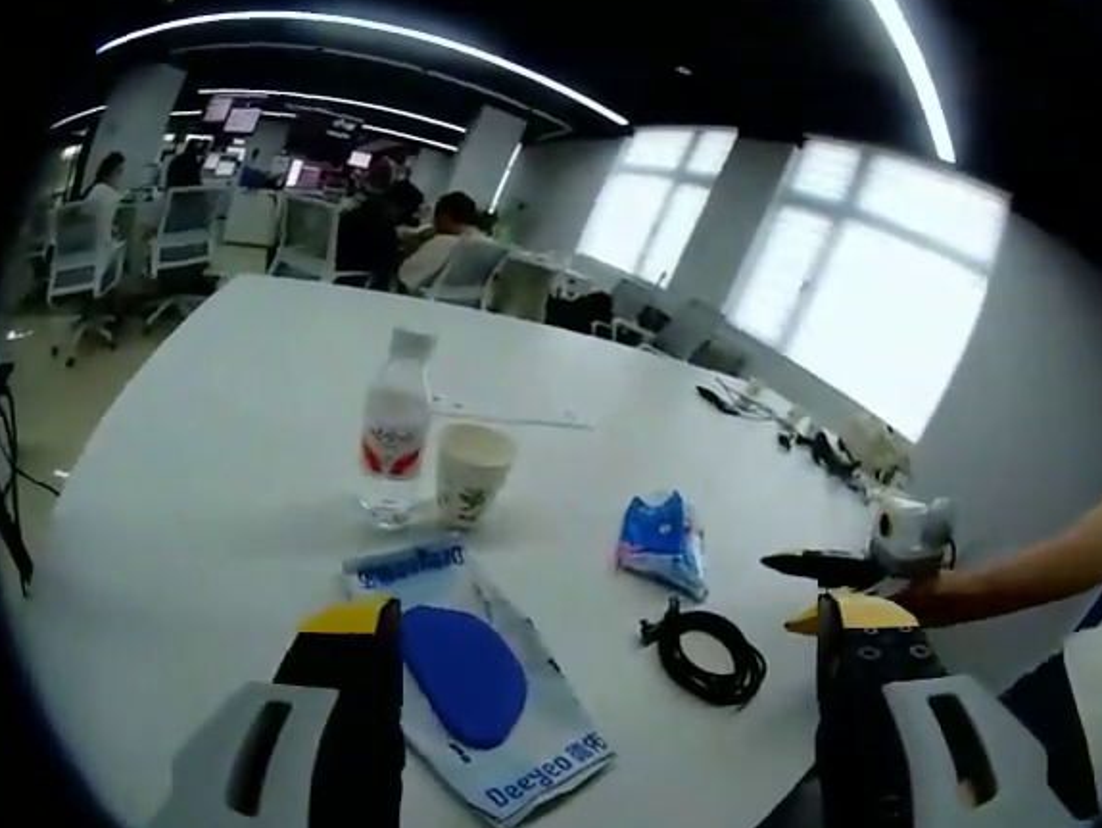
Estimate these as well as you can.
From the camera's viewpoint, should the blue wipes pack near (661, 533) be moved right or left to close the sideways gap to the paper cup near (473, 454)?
left
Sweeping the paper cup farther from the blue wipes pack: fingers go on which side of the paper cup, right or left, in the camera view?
right
